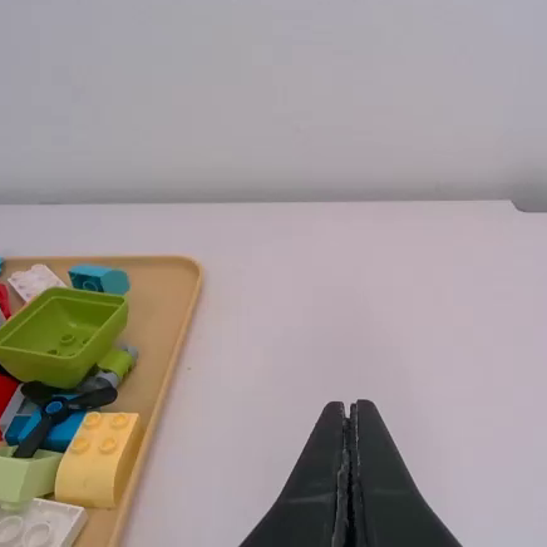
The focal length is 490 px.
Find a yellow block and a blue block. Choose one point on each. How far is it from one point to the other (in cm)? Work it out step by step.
Yellow block: pixel (99, 461), depth ≈ 26.6 cm
Blue block: pixel (70, 432), depth ≈ 28.1 cm
Gap in the image plane ≈ 2.6 cm
Depth gap = 28.1 − 26.6 = 1.5 cm
Straight-line distance = √(gap in the image plane² + depth gap²) = √(2.6² + 1.5²) = 3.0 cm
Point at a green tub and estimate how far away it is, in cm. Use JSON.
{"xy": [63, 336], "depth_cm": 33.6}
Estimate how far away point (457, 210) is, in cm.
54.3
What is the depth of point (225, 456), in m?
0.292
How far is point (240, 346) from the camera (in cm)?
36.6
